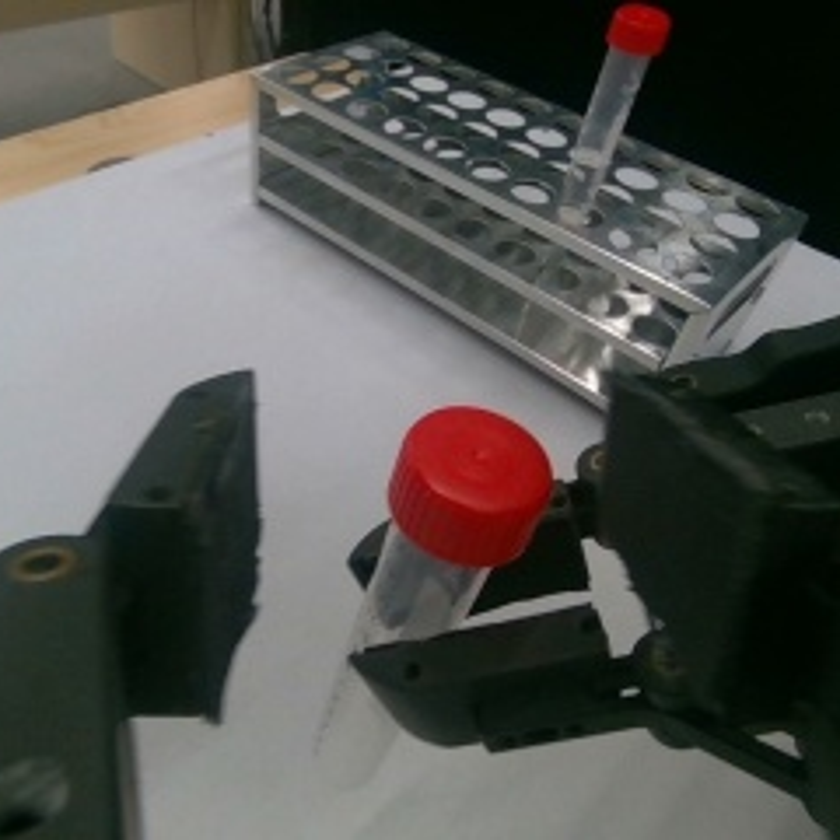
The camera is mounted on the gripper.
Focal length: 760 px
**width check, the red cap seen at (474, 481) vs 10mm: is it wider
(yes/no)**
Yes

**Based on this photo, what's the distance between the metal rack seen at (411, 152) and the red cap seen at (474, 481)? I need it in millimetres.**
The metal rack seen at (411, 152) and the red cap seen at (474, 481) are 255mm apart.

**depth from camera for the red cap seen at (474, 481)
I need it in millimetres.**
Relative to the camera, the red cap seen at (474, 481) sits at a depth of 107mm.

